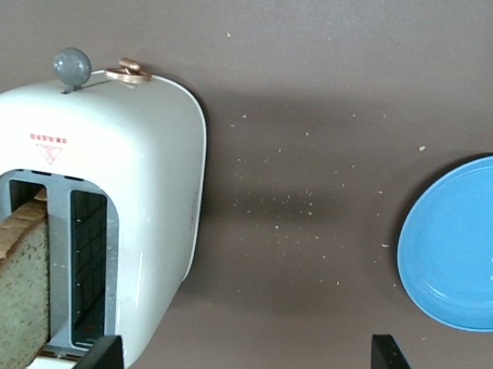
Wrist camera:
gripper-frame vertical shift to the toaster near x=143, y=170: up 62 mm
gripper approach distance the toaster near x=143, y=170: 113 mm
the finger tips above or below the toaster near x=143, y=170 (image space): below
